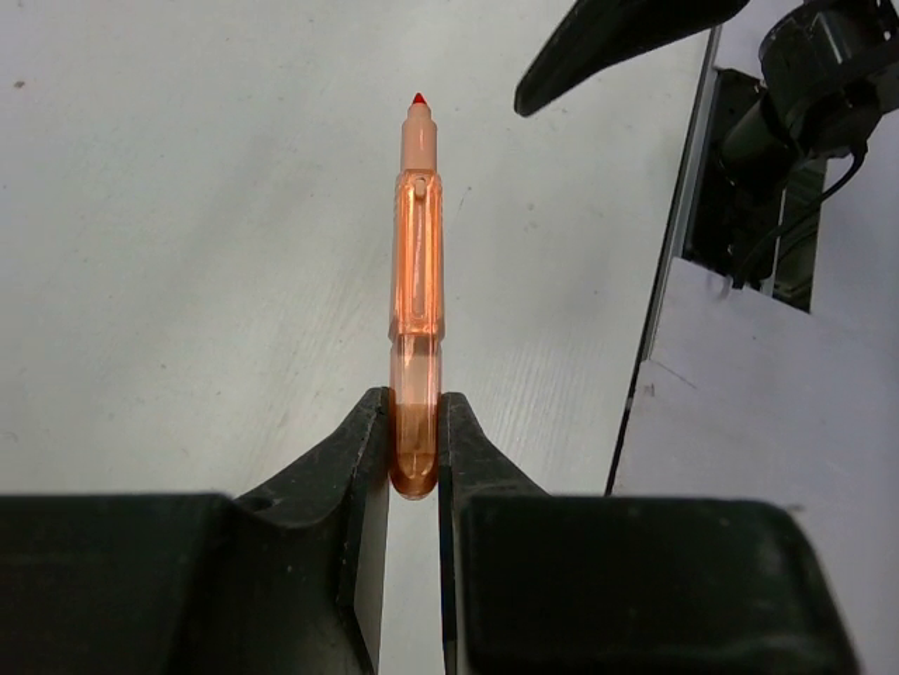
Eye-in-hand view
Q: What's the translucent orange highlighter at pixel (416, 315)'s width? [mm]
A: 12 millimeters
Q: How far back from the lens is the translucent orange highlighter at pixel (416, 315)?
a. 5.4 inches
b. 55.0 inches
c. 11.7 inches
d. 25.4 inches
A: a
